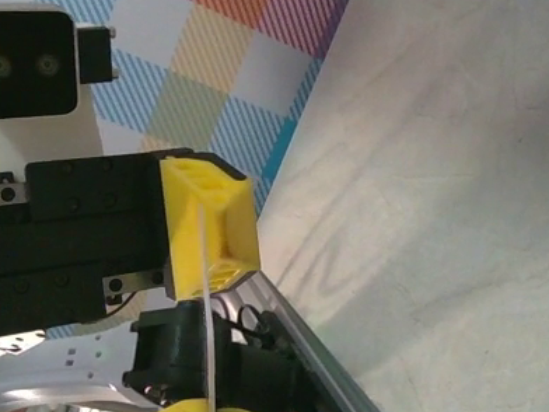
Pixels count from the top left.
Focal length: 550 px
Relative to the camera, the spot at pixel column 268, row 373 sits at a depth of 0.47 m.
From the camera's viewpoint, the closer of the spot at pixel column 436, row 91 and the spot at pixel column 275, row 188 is the spot at pixel column 436, row 91.
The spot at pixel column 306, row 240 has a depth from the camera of 0.58 m.
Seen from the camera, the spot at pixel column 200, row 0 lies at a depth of 0.68 m.
